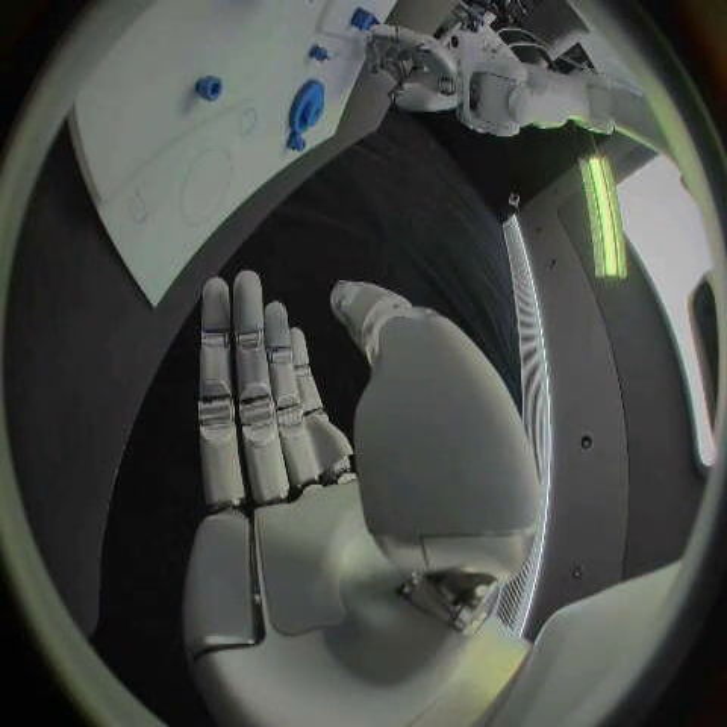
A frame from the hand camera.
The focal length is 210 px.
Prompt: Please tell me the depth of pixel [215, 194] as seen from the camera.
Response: 149 millimeters.

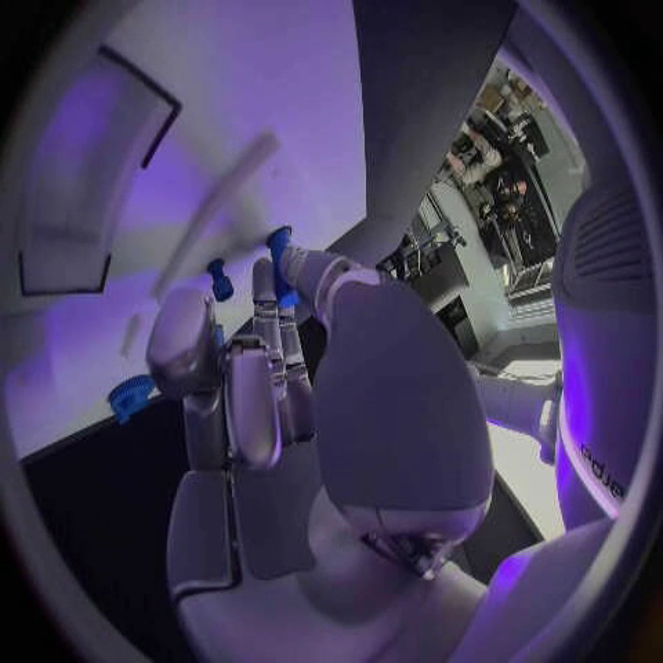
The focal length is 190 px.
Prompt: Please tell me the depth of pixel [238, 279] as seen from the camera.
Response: 148 millimeters.

